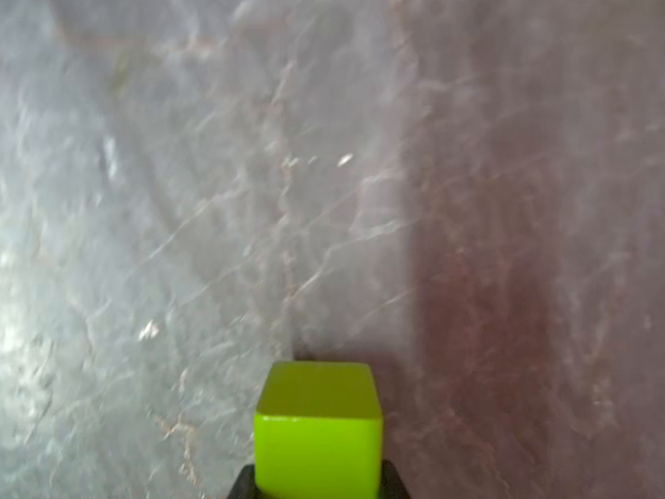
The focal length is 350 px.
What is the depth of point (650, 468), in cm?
18.1
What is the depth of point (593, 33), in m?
0.125
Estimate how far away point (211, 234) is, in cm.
10.7
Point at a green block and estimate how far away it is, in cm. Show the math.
Position in the image: (319, 418)
Endpoints: (256, 484), (378, 484)
Size in the image = 378 - 256 = 122 px
True size ≈ 2.8 cm
Depth = focal length * true size / size in the image = 350 * 2.8 / 122 = 8.0 cm
